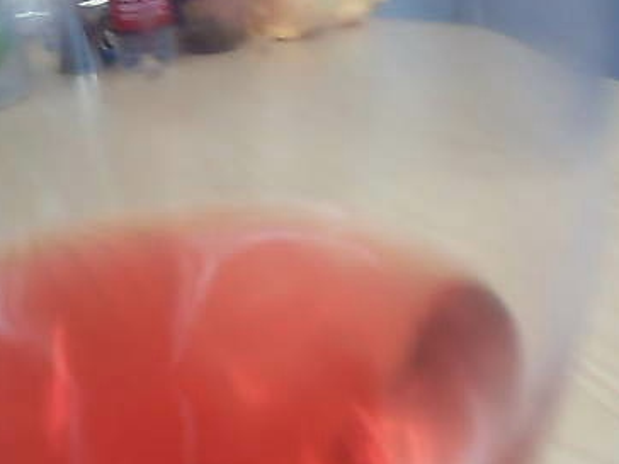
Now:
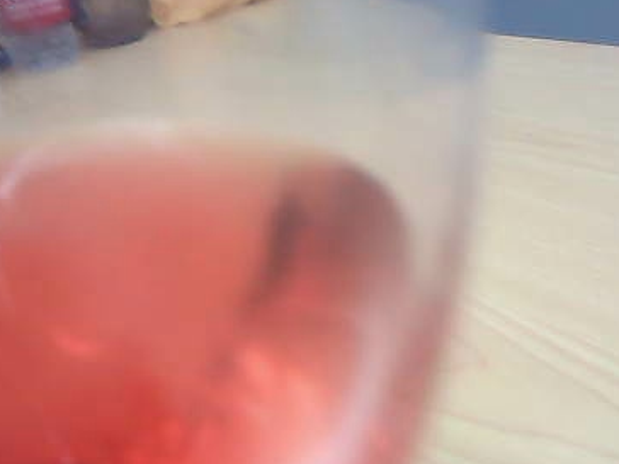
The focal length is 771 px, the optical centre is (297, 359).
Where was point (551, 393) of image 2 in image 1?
[575, 411]
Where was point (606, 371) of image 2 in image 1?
out of view
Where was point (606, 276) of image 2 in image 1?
out of view
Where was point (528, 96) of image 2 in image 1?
[586, 134]
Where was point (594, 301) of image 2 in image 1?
out of view
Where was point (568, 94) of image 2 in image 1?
out of view
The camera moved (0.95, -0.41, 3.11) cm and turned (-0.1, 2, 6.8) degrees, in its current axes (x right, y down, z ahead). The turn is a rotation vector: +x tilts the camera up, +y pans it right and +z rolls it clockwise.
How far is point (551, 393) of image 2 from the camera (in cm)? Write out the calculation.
In image 1: (575, 411)
Lens distortion: small
Without the rotation = (575, 411) rotated by (0.1, -2, -6.8) degrees = (549, 378)
Parallax in y = 378 − 393 = -15 px
Pixels from centre = 378 − 359 = 19 px
Depth = (focal length × move down − pixels from centre × move ahead) / parallax = (771 × (-0.41) − 19 × 3.11) / (-15) = (-316.11 − 59.09) / (-15) = -375.2 / (-15) = 25.0 cm
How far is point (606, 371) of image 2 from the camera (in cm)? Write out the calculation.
In image 1: out of view, so can't triangulate
Depth by eye ≈ 25.2 cm
